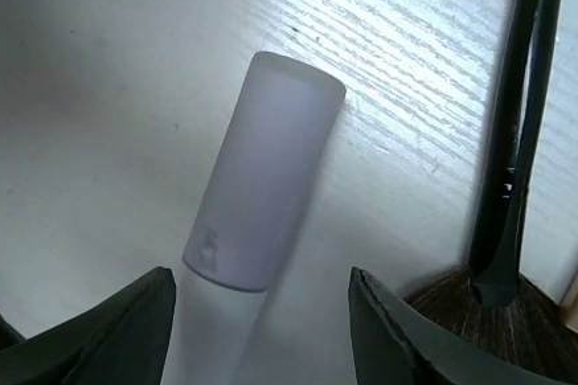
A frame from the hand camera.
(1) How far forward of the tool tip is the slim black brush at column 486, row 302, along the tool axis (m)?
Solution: Approximately 0.006 metres.
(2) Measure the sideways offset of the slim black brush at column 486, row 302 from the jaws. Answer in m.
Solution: Right by 0.073 metres.
